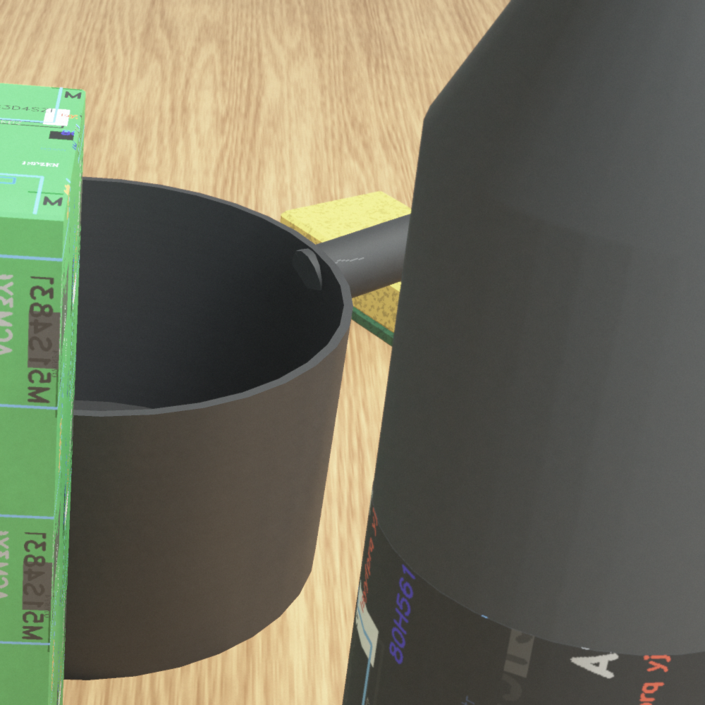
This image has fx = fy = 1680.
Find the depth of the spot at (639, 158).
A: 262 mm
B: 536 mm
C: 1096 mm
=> A
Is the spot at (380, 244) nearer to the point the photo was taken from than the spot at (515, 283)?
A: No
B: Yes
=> A
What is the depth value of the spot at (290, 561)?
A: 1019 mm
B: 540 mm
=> B
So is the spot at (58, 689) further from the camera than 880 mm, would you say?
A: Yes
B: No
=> B
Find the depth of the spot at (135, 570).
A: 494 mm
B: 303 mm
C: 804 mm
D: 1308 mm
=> A
